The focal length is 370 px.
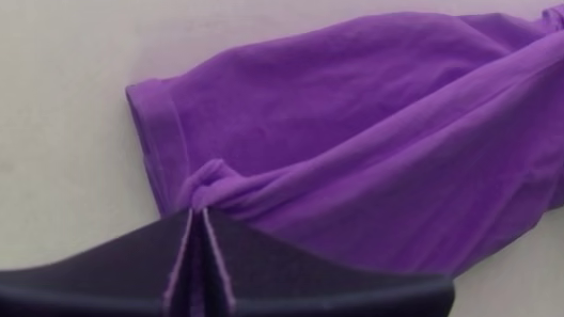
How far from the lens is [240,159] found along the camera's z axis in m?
0.194

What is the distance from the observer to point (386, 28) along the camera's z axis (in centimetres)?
22.9

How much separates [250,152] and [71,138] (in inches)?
3.86

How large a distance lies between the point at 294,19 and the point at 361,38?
0.045 metres

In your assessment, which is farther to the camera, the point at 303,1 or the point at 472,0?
the point at 472,0

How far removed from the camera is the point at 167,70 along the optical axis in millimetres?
194

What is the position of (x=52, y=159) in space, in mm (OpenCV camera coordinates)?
(-121, 3, 170)

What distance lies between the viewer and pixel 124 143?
18.5 cm

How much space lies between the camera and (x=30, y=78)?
0.166m

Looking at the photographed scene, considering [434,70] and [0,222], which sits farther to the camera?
[434,70]

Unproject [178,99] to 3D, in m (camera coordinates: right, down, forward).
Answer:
(-0.054, -0.031, 0.185)

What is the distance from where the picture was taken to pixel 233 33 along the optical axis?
0.687ft

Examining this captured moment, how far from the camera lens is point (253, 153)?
0.197 metres

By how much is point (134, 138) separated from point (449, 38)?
8.83 inches

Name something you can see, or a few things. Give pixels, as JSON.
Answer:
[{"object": "shirt", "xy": [392, 138]}]

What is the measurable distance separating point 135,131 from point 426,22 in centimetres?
20.8

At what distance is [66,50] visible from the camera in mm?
174

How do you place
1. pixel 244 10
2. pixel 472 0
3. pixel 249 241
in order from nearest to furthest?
pixel 249 241 < pixel 244 10 < pixel 472 0
